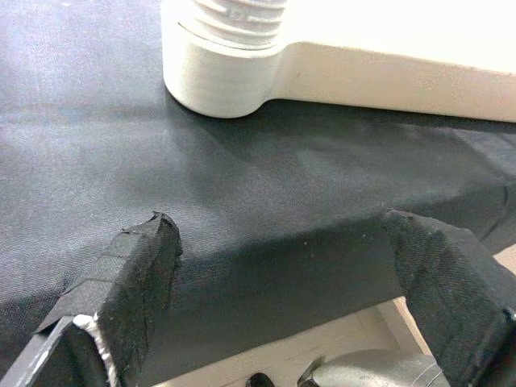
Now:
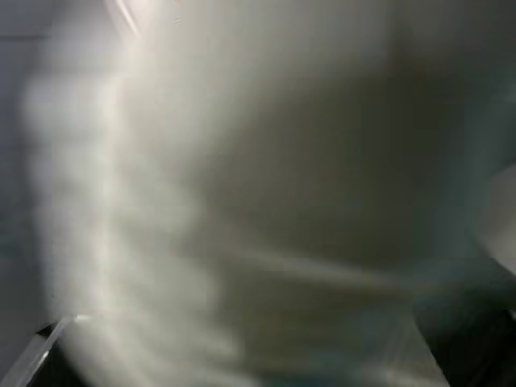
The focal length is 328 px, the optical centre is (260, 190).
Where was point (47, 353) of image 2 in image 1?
on the gripper
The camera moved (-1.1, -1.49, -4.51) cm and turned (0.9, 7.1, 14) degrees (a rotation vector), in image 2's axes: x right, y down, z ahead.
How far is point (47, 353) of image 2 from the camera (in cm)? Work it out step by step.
In image 1: it moves with the camera, so can't triangulate
Depth ≈ 6.5 cm
